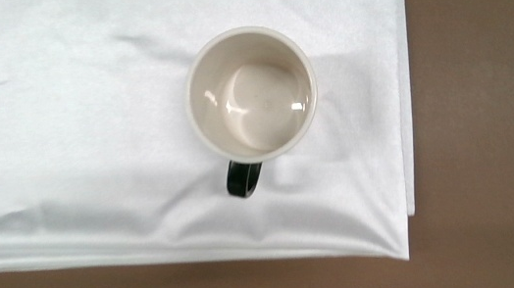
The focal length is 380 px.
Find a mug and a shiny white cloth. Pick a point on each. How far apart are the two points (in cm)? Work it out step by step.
Mug: at (251, 81), depth ≈ 35.1 cm
Shiny white cloth: at (94, 15), depth ≈ 36.1 cm
Gap in the image plane ≈ 16.6 cm
Depth gap = 36.1 - 35.1 = 1.0 cm
Distance = sqrt(gap in the image plane^2 + depth gap^2) = sqrt(16.6^2 + 1.0^2) = 16.6 cm
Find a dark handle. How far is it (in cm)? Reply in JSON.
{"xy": [242, 176], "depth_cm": 29.9}
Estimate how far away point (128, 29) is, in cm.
35.9
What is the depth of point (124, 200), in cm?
36.4
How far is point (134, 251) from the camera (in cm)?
36.6
